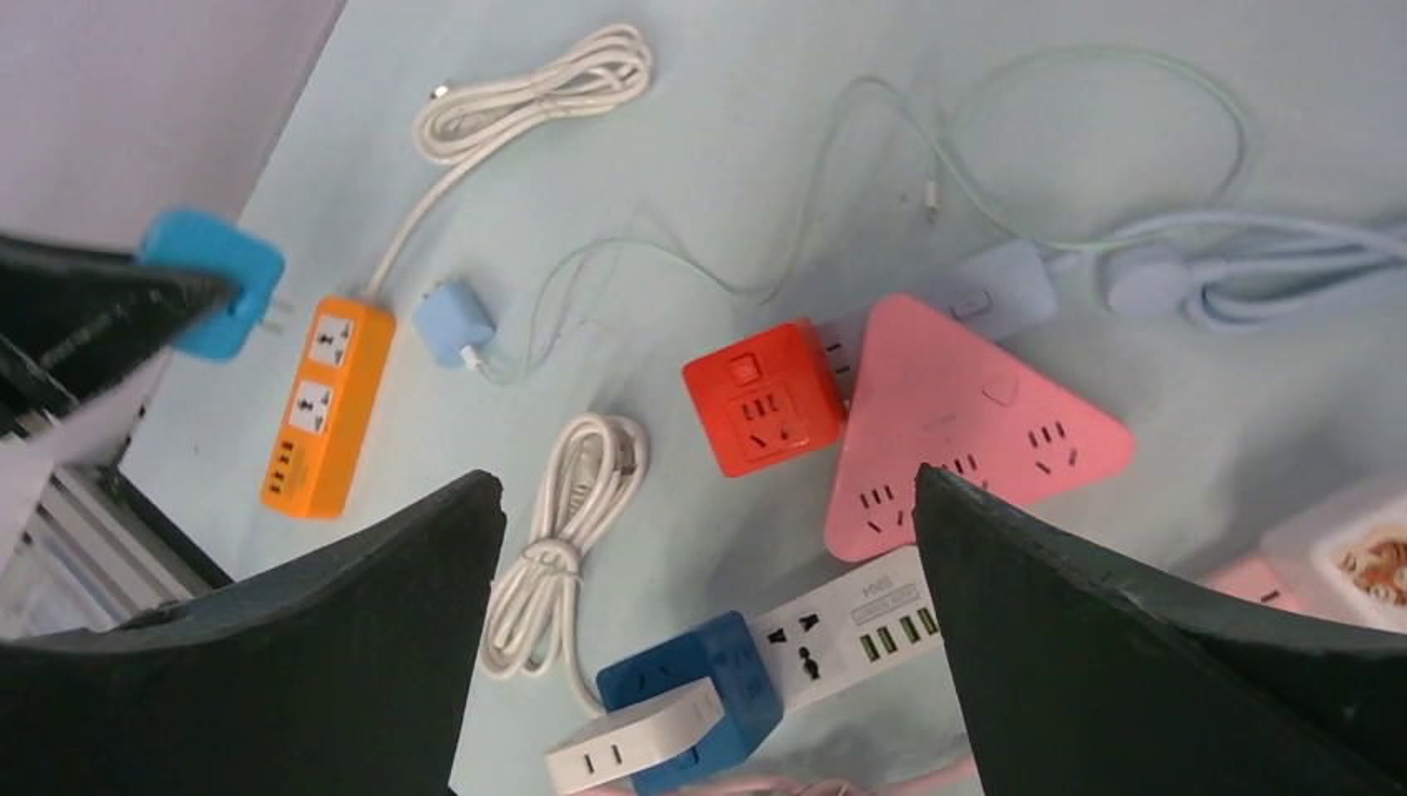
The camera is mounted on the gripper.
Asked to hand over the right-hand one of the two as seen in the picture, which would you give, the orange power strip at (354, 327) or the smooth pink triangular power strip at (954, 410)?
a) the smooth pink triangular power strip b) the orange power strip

a)

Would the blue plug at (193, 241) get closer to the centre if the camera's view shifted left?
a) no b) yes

b)

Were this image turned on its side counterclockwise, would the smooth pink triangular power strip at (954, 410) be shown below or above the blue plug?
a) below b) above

b)

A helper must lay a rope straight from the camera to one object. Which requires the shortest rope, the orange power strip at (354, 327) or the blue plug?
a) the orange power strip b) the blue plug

b)

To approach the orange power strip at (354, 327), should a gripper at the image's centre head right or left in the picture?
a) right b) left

b)

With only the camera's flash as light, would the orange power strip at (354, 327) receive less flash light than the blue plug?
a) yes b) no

a)

